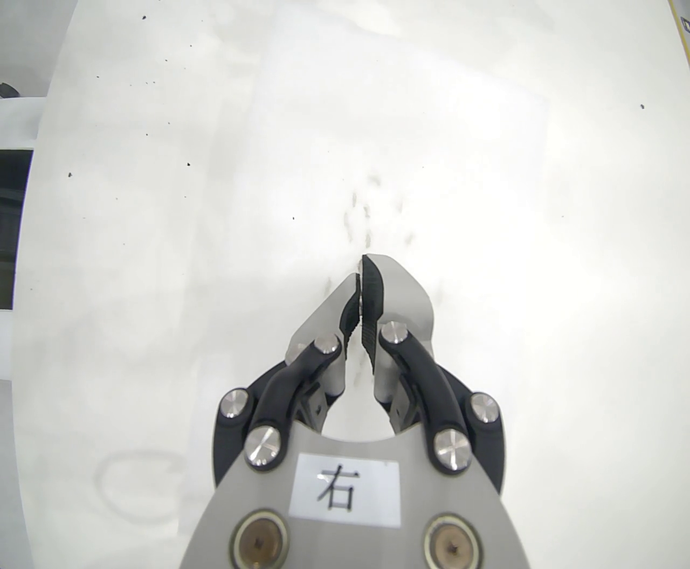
**How much more distant from the viewpoint is the spot at pixel x=503, y=13 than the spot at pixel x=127, y=248?**
0.025 m

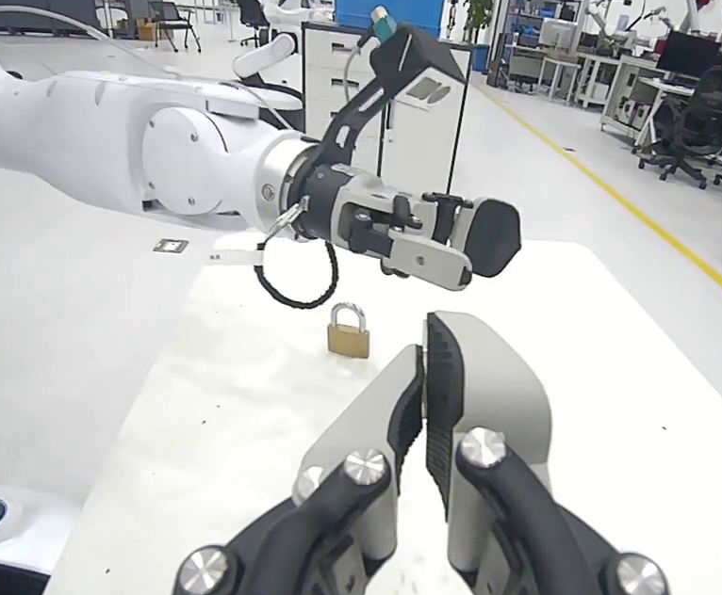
**How much more distant from the viewpoint is the spot at pixel x=679, y=233 than the spot at pixel x=402, y=580?**
2.579 m

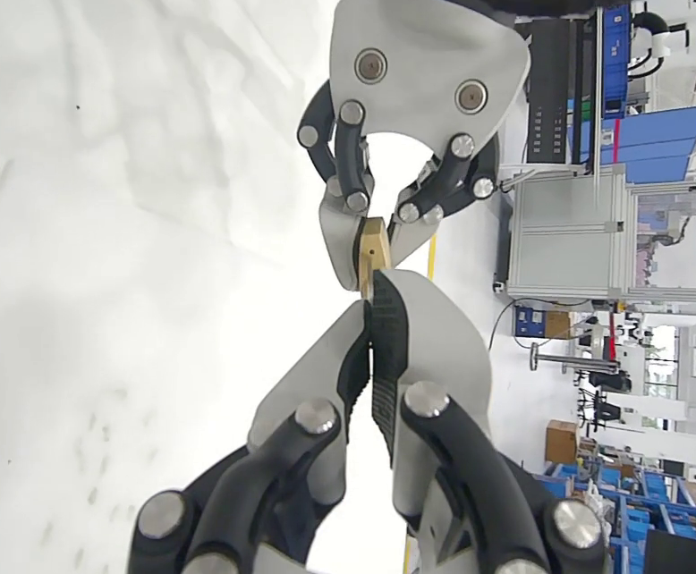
**How much more distant from the viewpoint is the spot at pixel x=584, y=129 than the spot at pixel x=57, y=227?**
2.529 m

